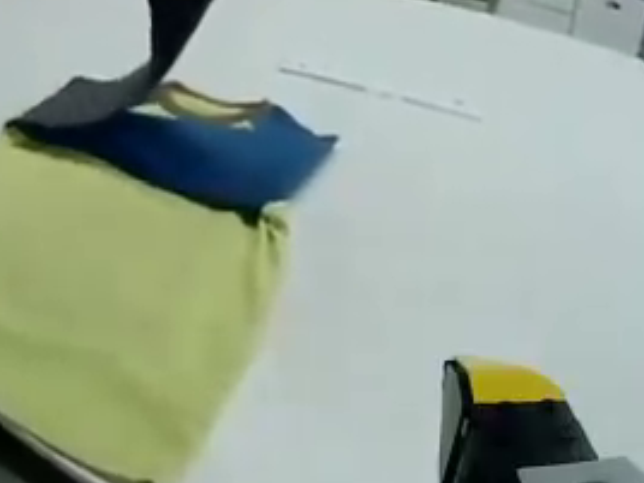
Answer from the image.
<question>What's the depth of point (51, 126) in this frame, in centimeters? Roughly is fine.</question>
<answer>47 cm</answer>
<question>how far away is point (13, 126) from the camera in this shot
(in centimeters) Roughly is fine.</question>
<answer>47 cm</answer>
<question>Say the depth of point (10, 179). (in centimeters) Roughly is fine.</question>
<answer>41 cm</answer>
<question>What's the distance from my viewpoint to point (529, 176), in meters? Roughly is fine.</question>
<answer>0.54 m</answer>
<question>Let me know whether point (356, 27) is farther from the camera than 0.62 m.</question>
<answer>yep</answer>
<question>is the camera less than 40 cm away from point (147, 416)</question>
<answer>yep</answer>
